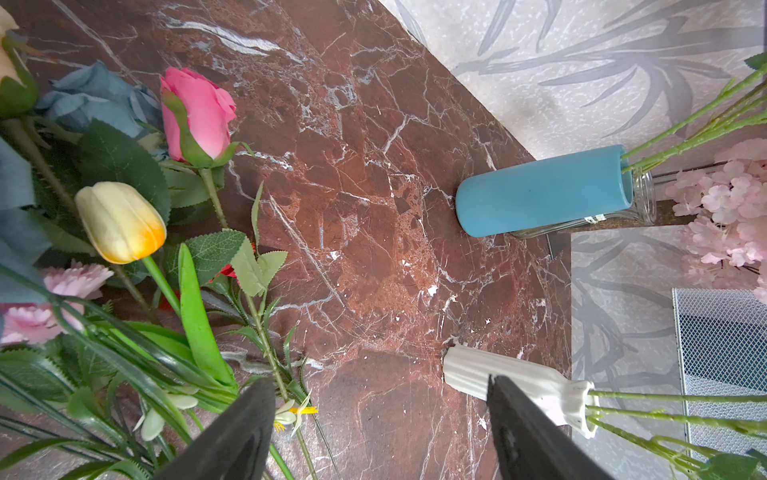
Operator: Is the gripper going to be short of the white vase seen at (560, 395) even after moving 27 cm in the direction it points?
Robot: No.
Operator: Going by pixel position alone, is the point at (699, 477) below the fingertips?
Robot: Yes.
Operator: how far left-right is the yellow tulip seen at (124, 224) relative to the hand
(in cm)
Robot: 14.4 cm to the left.
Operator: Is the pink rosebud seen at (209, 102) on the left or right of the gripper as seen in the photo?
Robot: Left.
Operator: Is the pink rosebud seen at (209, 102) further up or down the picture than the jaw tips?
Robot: Up.
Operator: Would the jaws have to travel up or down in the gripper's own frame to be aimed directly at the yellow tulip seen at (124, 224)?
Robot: Up.
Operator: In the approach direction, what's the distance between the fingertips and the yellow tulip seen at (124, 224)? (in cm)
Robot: About 7.5 cm.
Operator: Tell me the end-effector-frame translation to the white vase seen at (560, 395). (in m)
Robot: 0.199 m to the right, 0.192 m down, 0.129 m forward.
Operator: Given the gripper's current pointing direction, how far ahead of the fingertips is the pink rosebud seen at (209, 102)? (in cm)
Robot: About 13.6 cm.
